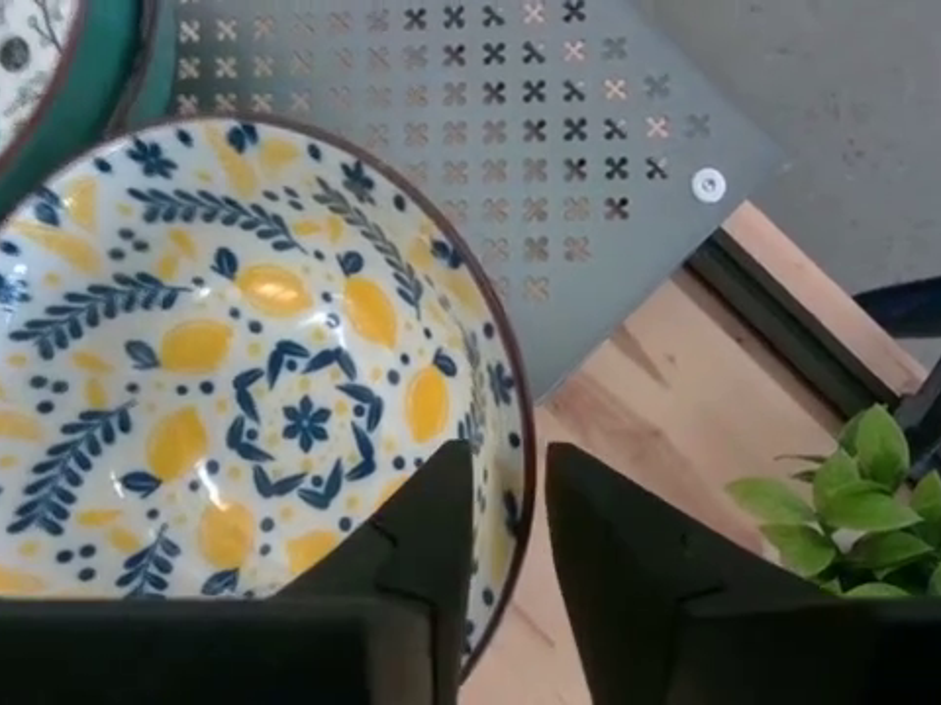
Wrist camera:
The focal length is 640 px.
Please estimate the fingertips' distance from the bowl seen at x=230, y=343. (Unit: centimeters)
The fingertips are 8.0 centimeters from the bowl seen at x=230, y=343.
